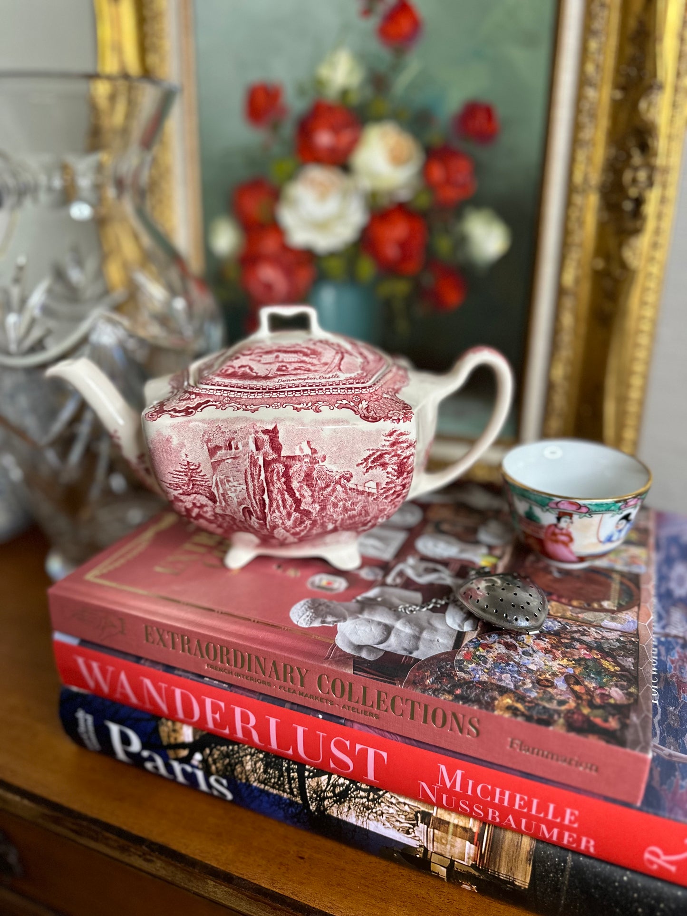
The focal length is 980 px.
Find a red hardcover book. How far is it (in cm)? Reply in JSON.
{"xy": [394, 652], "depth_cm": 47.6}
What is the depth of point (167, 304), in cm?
65.9
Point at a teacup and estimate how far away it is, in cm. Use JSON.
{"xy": [573, 497], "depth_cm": 51.5}
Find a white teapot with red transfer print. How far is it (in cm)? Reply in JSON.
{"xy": [288, 437], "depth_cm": 47.7}
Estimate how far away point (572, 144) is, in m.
0.602
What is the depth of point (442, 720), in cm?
45.1
